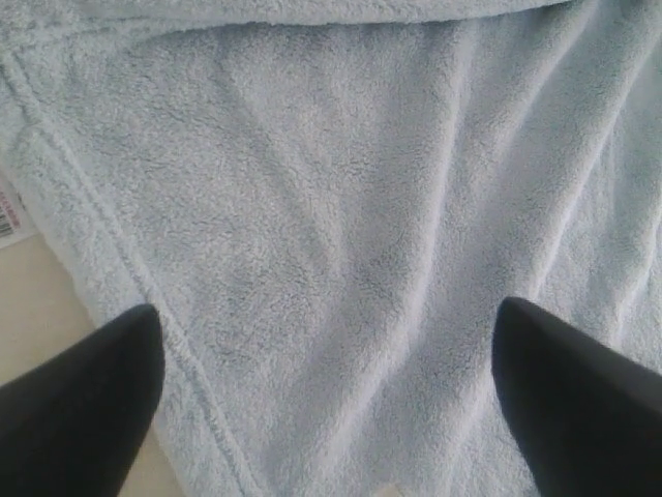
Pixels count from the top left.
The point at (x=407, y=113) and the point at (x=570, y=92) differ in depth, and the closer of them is the point at (x=407, y=113).
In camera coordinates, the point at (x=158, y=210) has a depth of 19.6 cm.
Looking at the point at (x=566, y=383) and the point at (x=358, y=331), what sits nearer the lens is the point at (x=566, y=383).
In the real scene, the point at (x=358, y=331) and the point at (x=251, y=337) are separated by 4.8 cm, point to point.
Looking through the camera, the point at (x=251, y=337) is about 20.3 cm away.
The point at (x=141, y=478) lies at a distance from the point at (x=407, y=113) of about 19.2 cm.
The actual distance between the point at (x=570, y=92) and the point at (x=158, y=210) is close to 24.1 cm.
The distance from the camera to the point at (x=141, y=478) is 18.3 cm.
